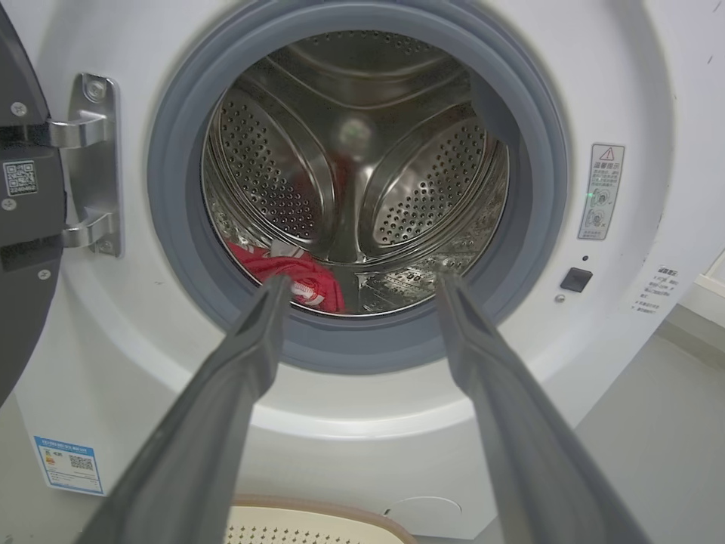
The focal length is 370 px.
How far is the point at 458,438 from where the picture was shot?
1.404ft

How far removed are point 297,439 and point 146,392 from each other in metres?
0.167

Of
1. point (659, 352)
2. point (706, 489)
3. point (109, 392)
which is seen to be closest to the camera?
point (109, 392)

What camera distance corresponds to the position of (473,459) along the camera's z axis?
1.479 ft

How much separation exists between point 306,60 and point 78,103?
0.400 metres

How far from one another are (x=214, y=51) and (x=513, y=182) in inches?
10.27

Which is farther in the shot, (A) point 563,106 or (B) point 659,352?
(B) point 659,352

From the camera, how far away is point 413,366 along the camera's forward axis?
39.6 cm

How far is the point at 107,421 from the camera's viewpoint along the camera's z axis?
40.7cm

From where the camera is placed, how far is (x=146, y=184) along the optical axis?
0.293 metres

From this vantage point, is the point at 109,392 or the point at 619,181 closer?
the point at 619,181

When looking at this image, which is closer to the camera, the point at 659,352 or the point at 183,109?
the point at 183,109

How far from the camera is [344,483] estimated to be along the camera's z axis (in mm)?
473

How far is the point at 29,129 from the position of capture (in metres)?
0.225

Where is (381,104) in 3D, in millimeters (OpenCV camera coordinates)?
(30, -284, 620)

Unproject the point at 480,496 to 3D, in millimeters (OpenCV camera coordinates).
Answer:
(159, 304, 500)

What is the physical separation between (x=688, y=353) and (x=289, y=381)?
1.537m

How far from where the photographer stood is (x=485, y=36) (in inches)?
9.45

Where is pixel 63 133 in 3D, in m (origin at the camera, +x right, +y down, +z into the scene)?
(-0.196, -0.091, 0.236)

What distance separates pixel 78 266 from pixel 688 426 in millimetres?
1360

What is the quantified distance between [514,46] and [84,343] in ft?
1.446

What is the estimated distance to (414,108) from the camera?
63.0cm

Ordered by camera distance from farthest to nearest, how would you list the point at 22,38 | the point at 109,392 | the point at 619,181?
1. the point at 109,392
2. the point at 619,181
3. the point at 22,38
